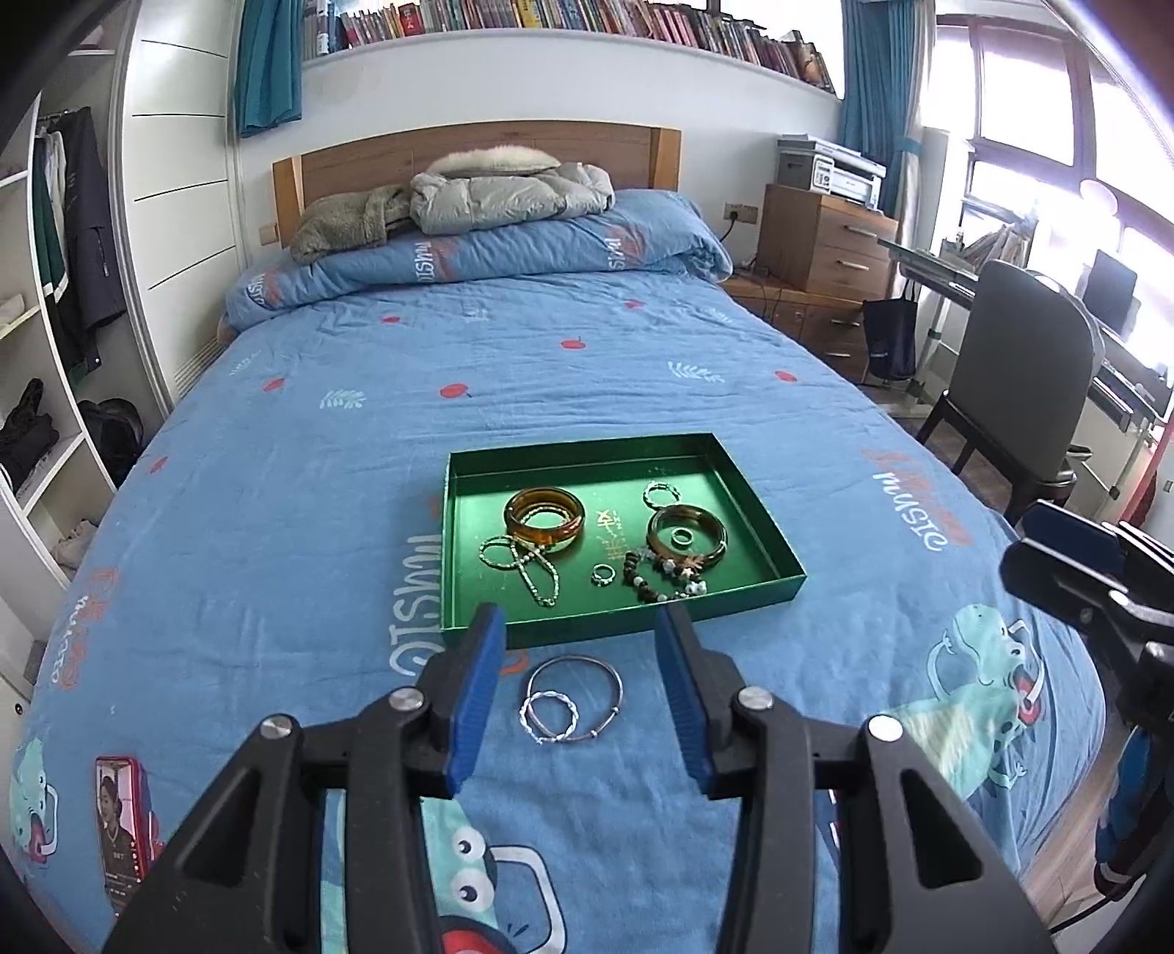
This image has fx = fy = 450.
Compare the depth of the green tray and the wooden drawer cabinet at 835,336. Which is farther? wooden drawer cabinet
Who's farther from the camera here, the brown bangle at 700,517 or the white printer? white printer
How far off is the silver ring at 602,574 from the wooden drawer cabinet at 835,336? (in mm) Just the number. 1840
